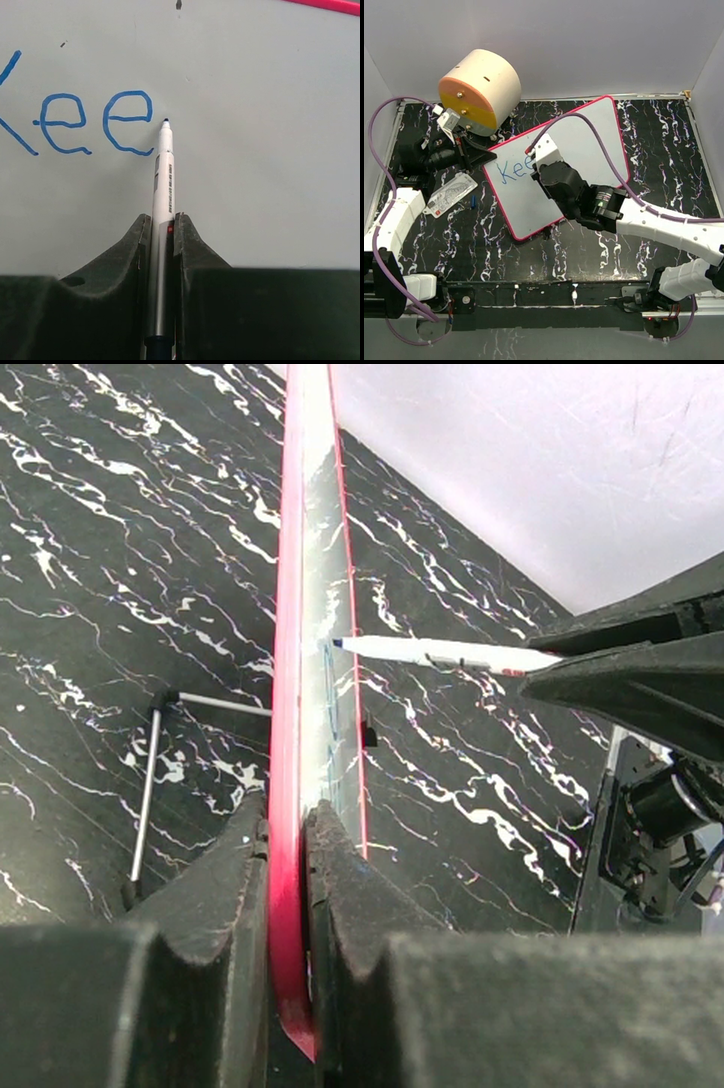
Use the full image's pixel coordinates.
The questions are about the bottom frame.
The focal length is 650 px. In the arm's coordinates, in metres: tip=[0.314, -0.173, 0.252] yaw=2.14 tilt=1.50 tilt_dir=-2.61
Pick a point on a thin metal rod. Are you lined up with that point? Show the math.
Thin metal rod: pixel (147, 800)
Where the gripper would land if lowered vertically: (288, 810)
Gap right in the picture ≈ 0.018 m (measured parallel to the ground, though from here the point appears left of the landing spot)
Gap up in the picture ≈ 0.128 m
Picture right, in the arm's axes = (cos(yaw), sin(yaw)) = (cos(2.14), sin(2.14)) = (-0.539, 0.842)
Picture up, in the arm's axes = (-sin(yaw), cos(yaw)) = (-0.842, -0.539)
Move = gap right × picture right + gap up × picture up = 0.018 × (-0.539, 0.842) + 0.128 × (-0.842, -0.539) = (-0.117, -0.054) m
Target = tip + move = (0.314, -0.173) + (-0.117, -0.054) = (0.197, -0.227) m
Distance to move = √((-0.117)² + (-0.054)²) = 0.129 m
Lined up (within 0.02 m)? 0.129 ≥ 0.02, so no
